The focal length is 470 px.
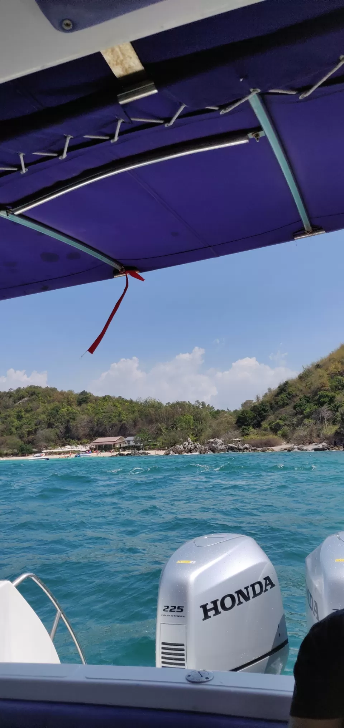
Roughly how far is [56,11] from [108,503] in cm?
1168

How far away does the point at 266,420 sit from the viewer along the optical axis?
110 ft

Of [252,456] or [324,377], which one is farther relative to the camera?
[324,377]

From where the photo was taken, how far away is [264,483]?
13680mm

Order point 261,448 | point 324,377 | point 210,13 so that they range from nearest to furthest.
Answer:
point 210,13
point 261,448
point 324,377

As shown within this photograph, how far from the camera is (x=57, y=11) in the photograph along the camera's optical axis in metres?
0.46

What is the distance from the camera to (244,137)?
2.51 feet

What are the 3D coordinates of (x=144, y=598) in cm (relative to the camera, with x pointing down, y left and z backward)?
(197, 23, -394)

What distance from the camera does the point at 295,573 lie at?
4.25 m

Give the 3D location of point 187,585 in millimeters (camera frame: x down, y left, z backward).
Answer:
(616, -43, -1305)

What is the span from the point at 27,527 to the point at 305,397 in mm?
27442

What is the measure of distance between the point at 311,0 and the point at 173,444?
3583cm

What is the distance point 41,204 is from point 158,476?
17.1 m

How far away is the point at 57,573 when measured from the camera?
5238mm

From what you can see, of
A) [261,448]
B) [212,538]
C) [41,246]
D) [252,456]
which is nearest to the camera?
[41,246]

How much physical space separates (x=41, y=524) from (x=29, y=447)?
102ft

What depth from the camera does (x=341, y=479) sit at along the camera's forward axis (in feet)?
46.2

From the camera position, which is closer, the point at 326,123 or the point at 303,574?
the point at 326,123

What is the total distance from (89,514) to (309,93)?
10.1 m

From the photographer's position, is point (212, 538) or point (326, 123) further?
point (212, 538)

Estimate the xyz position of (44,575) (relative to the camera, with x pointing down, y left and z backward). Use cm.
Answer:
(236, 142, -524)

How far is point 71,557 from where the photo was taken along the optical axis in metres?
6.03

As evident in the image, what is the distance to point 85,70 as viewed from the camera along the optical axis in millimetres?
568
